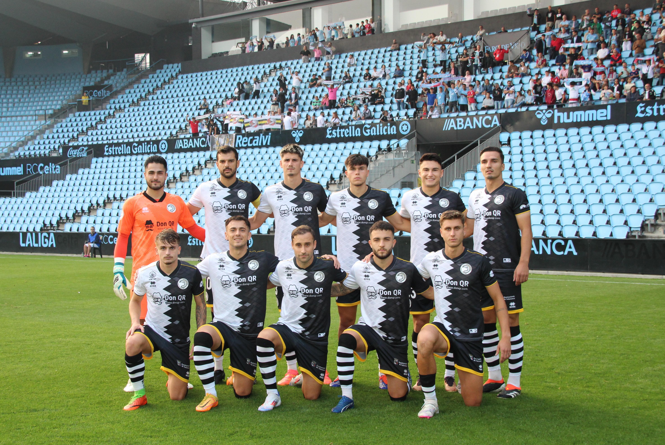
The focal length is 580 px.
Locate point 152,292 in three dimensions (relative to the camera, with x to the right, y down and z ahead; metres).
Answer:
(-1.56, 0.60, 5.07)

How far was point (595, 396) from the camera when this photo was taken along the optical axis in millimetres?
4812

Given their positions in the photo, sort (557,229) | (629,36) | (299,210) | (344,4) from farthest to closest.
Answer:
1. (344,4)
2. (629,36)
3. (557,229)
4. (299,210)

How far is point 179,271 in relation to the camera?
5129mm

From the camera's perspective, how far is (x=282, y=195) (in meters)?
5.75

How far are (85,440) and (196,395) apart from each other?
1214 mm

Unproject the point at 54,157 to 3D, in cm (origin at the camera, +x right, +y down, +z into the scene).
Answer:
(-1377, -323, 2886)

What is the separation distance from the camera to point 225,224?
5.40 meters

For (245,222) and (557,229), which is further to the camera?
(557,229)

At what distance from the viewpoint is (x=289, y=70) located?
30.2 meters

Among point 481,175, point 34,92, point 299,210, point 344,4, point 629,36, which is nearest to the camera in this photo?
point 299,210

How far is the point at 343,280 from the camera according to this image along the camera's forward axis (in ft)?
16.9

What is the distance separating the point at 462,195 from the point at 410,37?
14240mm

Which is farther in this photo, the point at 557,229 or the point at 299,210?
the point at 557,229

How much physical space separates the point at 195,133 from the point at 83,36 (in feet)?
60.0

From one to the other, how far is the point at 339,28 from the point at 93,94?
16.3 meters

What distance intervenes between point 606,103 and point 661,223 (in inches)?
202

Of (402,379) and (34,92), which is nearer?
(402,379)

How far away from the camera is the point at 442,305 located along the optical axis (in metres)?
4.83

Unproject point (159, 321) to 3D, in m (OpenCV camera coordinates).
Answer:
(-1.50, 0.86, 5.06)

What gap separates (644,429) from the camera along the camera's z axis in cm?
407

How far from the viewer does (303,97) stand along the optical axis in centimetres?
2745

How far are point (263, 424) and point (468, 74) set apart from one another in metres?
20.3
